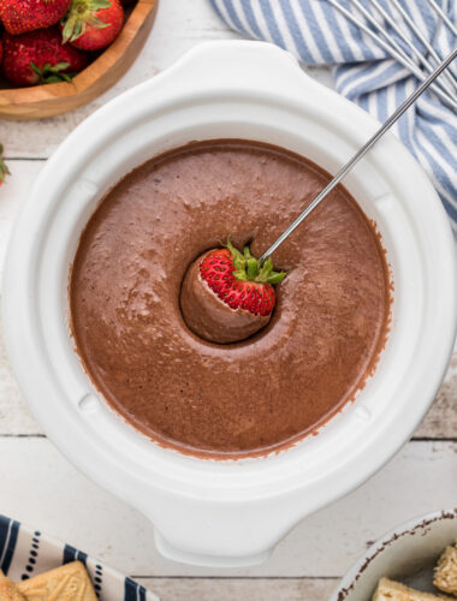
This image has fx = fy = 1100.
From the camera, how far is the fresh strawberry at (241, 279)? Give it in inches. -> 18.8 in
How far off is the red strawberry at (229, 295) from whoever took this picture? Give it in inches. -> 18.8 in
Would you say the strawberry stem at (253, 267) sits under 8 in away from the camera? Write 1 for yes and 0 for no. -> 0
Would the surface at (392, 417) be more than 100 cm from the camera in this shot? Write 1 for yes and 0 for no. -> 0
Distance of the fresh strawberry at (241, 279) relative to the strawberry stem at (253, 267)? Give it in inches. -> 0.3 in
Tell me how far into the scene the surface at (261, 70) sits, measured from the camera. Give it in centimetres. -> 46.4 cm
